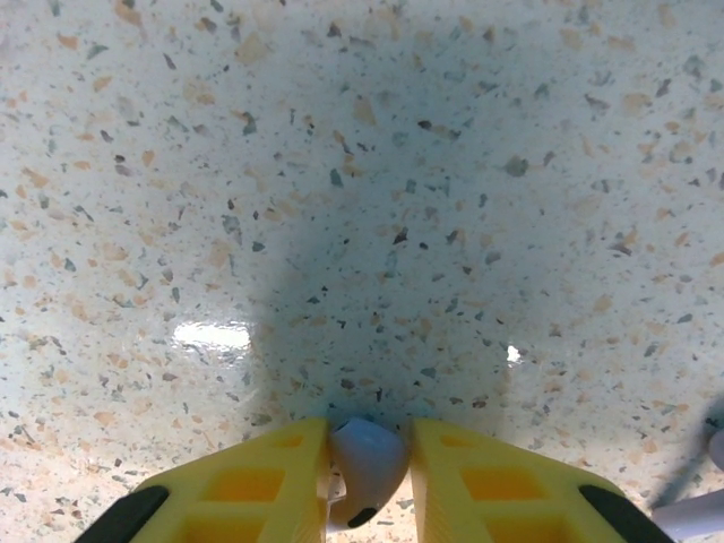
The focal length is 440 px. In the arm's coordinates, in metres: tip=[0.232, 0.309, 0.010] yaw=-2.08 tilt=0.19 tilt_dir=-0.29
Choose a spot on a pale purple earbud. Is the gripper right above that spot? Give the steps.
Pale purple earbud: pixel (364, 453)
Going straight down, the gripper lands at: (370, 440)
Offset right in the picture ≈ -0.001 m
Offset up in the picture ≈ 0.004 m
Picture right, in the arm's axes = (cos(yaw), sin(yaw)) = (cos(-2.08), sin(-2.08)) = (-0.487, -0.873)
Picture up, in the arm's axes = (-sin(yaw), cos(yaw)) = (0.873, -0.487)
Move = offset right × picture right + offset up × picture up = -0.001 × (-0.487, -0.873) + 0.004 × (0.873, -0.487) = (0.004, -0.001) m
Target = tip + move = (0.232, 0.309) + (0.004, -0.001) = (0.236, 0.308) m
Length of the move = √(0.004² + (-0.001)²) = 0.004 m
Lined up (within 0.02 m)? 0.004 < 0.02, so yes
